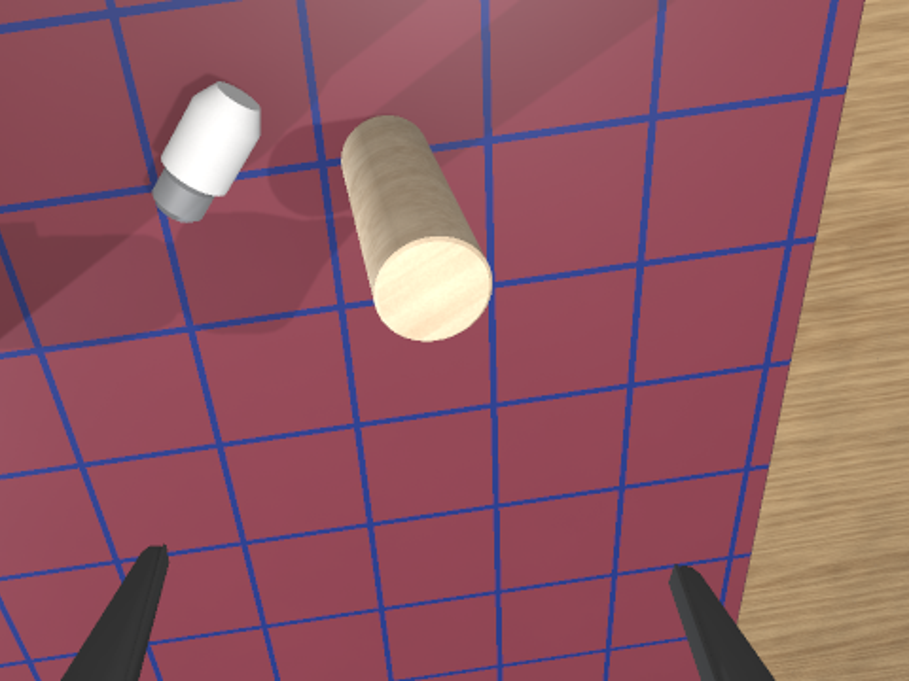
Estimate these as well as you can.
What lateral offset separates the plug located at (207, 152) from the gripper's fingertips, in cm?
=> 5.7 cm to the left
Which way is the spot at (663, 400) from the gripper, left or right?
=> right
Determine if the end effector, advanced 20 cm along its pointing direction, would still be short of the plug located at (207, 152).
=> no
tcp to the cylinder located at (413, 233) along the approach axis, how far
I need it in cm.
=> around 7.9 cm
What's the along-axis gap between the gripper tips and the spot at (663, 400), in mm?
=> around 172 mm
